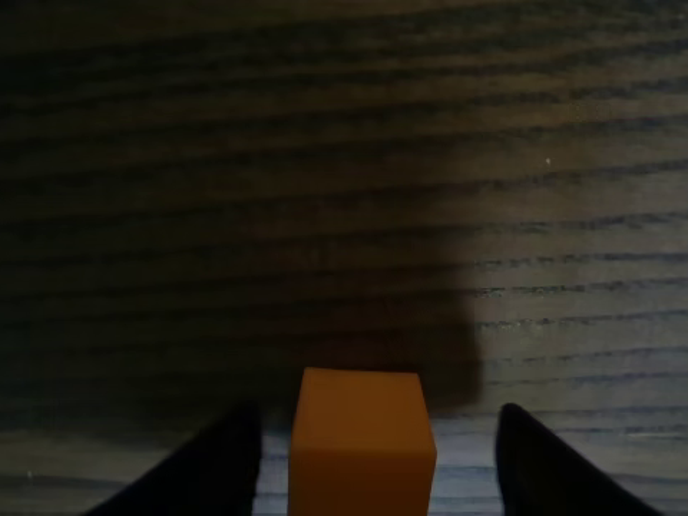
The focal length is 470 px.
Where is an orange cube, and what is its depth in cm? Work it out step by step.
Location: (361, 443)
Edge pixels: (293, 441), (435, 446)
Size in pixels = sqrt((435 - 293)^2 + (446 - 441)^2) = 142 px
Real size: about 2.4 cm
Depth = focal length * real size / size in pixels = 470 * 2.4 / 142 = 7.9 cm
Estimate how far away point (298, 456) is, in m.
0.077
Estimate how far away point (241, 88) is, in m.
0.087
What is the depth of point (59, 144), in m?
0.089
